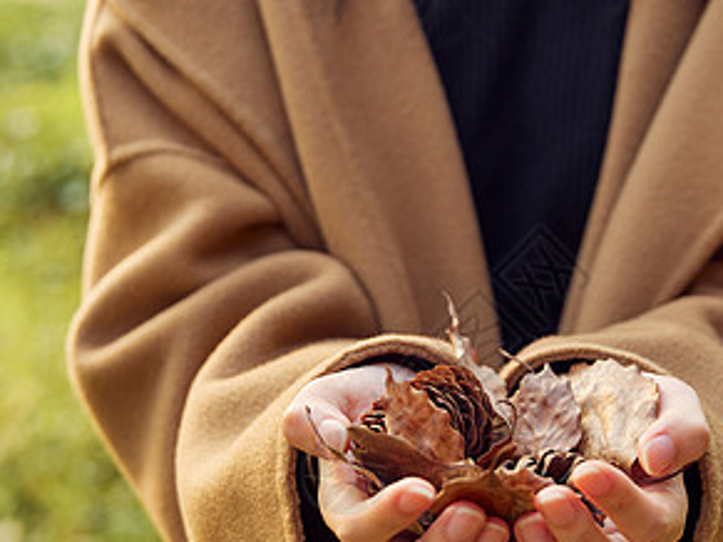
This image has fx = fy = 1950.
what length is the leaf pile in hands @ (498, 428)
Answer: close to 0.170 metres
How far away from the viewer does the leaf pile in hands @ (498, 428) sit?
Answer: 1.012 metres or so.
